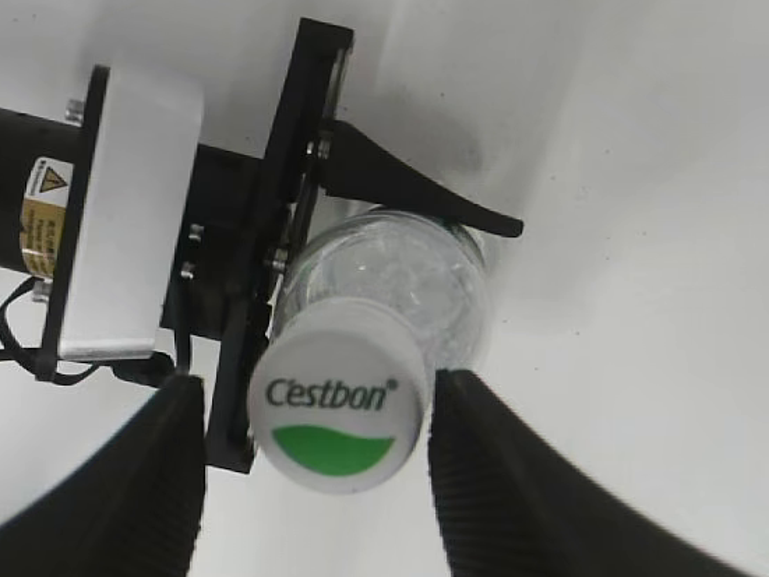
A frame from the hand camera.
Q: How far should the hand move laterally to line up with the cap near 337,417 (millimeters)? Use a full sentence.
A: The TCP must translate sideways to align with the cap near 337,417, by 3mm right.
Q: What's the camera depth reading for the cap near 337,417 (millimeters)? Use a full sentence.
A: In this image, the depth of the cap near 337,417 is roughly 116mm.
